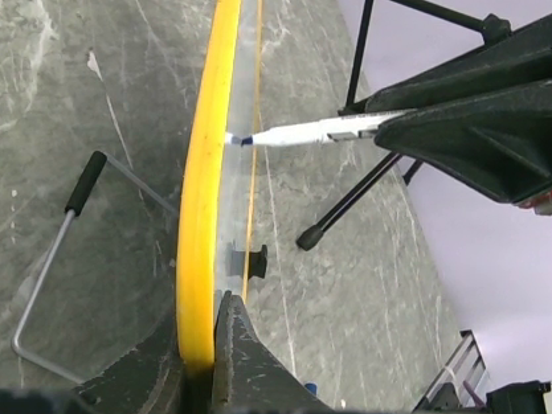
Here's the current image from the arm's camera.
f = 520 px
lens-to-spot at pixel (508,162) distance (millimetres): 236
larger camera distance the spot at pixel (99,269) or the spot at pixel (495,220): spot at pixel (495,220)
farther from lens, the spot at pixel (456,134) or the spot at pixel (538,271): spot at pixel (538,271)
Distance (the spot at pixel (508,162), the spot at pixel (495,220)) (millimetres): 679
the spot at pixel (437,102) distance from lens (millimetres): 226
lens-to-spot at pixel (433,328) distance (millimetres): 778
